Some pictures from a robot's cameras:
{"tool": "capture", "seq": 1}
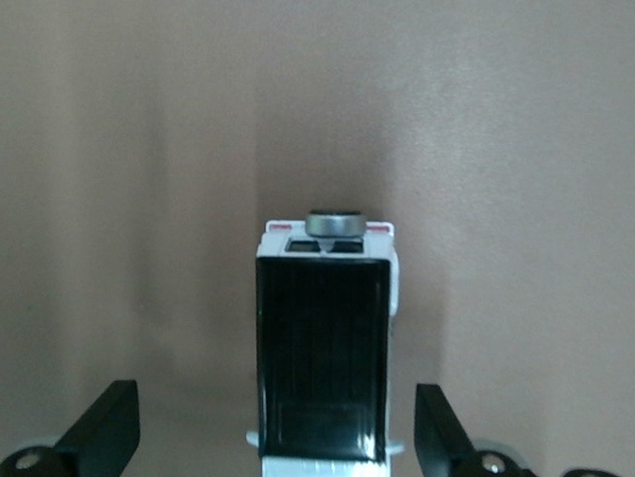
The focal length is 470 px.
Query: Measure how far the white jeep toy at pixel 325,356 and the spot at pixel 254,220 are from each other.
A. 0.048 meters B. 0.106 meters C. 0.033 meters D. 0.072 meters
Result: D.
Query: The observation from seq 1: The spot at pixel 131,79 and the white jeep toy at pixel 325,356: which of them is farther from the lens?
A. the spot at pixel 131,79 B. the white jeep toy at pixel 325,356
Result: A.
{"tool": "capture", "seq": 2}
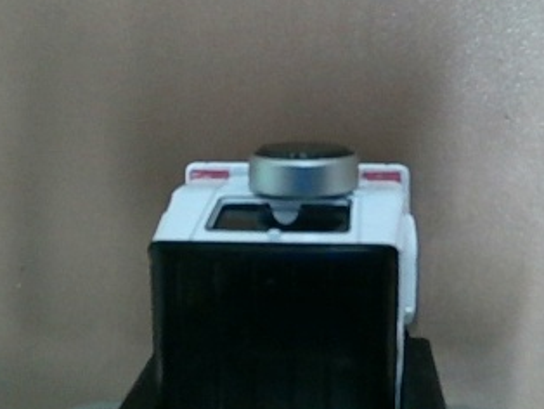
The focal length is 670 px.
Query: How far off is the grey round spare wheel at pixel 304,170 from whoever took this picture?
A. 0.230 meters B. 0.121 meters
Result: B.
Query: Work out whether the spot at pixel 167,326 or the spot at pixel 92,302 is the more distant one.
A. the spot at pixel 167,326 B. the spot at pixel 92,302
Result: B.
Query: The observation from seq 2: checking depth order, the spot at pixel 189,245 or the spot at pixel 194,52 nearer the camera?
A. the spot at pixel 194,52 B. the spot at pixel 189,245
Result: B.
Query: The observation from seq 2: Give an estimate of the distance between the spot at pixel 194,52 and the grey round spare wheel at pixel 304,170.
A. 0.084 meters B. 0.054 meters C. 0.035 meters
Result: B.
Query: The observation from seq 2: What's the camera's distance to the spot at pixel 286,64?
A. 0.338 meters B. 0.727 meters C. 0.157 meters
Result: C.
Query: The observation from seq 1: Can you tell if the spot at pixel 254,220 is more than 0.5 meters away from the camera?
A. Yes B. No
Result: B.
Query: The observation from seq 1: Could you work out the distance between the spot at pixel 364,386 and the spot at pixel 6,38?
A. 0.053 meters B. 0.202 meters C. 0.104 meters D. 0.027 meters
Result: B.
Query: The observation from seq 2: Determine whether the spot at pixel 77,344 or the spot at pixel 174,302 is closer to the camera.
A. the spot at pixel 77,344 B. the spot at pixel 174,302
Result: B.
